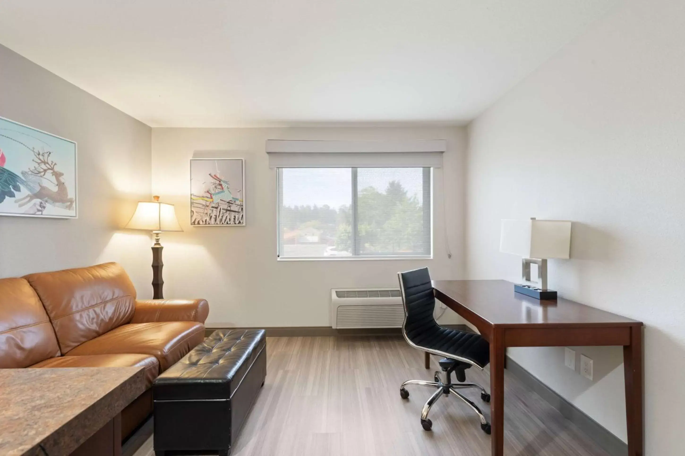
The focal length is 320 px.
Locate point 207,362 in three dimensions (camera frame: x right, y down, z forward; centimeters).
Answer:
(-82, 81, 195)

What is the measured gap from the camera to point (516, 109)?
2.61 metres

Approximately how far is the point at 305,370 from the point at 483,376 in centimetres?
150

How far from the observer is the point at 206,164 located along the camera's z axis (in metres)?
3.61

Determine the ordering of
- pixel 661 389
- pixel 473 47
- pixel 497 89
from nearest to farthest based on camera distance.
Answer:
pixel 661 389
pixel 473 47
pixel 497 89

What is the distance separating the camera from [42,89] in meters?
2.30

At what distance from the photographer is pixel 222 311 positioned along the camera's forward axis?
11.9 feet

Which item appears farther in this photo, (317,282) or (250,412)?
(317,282)

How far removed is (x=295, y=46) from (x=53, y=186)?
2045 mm

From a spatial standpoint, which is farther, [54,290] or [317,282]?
[317,282]

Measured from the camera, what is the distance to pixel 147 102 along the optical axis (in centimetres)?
292

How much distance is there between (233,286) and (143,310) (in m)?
1.01

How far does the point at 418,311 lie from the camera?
237cm

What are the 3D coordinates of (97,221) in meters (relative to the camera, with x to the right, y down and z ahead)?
(-2.16, -0.06, 2.83)

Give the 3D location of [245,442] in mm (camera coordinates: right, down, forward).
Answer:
(-565, 1245, 1860)

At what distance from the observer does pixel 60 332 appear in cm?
210

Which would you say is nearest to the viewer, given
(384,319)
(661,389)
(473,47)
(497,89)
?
(661,389)

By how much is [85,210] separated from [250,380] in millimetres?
2022

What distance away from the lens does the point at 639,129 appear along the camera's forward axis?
1.56 m

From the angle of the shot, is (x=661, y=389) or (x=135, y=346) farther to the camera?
(x=135, y=346)

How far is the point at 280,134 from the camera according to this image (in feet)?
11.9

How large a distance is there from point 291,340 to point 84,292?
6.33 ft

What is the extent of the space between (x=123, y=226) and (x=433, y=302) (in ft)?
9.87
